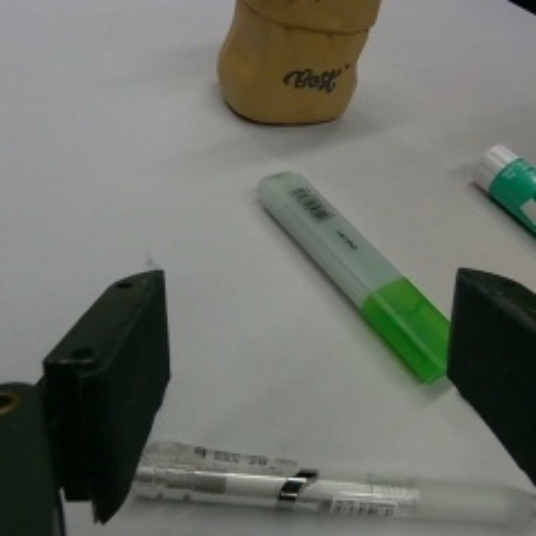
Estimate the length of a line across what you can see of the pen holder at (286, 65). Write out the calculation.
True size ≈ 7.7 cm
Opposite edges: (219, 62), (356, 62)
Size in the image = 356 − 219 = 137 px
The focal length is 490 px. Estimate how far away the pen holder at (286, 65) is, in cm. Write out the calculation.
Depth = focal length × true size / size in the image = 490 × 7.7 / 137 = 27.5 cm
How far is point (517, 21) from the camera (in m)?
0.522
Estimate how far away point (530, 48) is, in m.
0.470
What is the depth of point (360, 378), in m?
0.183
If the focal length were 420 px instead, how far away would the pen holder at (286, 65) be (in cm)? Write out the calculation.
Depth = focal length × true size / size in the image = 420 × 7.7 / 137 = 23.6 cm
